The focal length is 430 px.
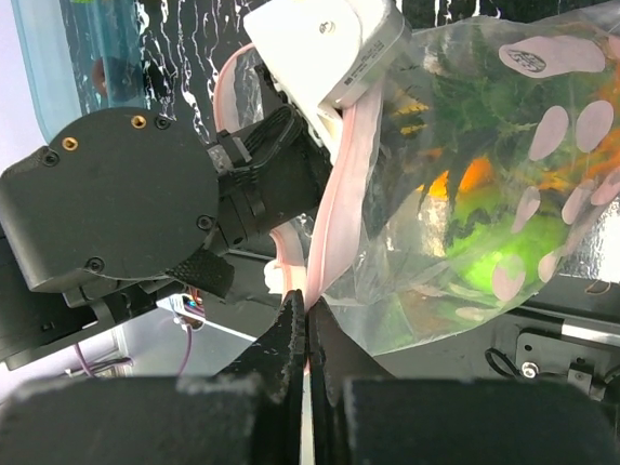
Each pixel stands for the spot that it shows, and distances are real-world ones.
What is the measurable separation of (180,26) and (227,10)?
3.66 inches

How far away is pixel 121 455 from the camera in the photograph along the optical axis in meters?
0.030

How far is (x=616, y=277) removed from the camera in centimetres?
32.5

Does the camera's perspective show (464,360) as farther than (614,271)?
Yes

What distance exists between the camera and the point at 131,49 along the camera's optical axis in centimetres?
61.6

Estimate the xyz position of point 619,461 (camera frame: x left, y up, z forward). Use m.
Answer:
(-0.023, -0.017, 0.030)

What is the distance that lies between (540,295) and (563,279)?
0.026 m

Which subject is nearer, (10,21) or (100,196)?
(100,196)

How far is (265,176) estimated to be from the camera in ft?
0.685

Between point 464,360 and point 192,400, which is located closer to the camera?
point 192,400

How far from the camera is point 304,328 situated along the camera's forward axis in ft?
0.361

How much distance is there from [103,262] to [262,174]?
93 millimetres

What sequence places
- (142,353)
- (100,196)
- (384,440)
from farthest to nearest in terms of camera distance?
(142,353)
(100,196)
(384,440)

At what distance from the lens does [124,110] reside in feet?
0.454

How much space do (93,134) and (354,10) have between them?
0.307 ft

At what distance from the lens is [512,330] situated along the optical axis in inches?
15.11

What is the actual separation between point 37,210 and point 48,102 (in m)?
0.725

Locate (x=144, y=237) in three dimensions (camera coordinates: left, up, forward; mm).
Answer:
(53, -2, 136)

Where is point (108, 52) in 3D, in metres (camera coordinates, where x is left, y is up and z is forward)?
(0.280, 0.250, 0.593)

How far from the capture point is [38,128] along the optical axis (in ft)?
2.555

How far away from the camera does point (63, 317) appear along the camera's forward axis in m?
0.185

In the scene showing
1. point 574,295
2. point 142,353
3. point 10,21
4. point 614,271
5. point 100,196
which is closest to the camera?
point 100,196

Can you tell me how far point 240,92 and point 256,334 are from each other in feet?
1.083
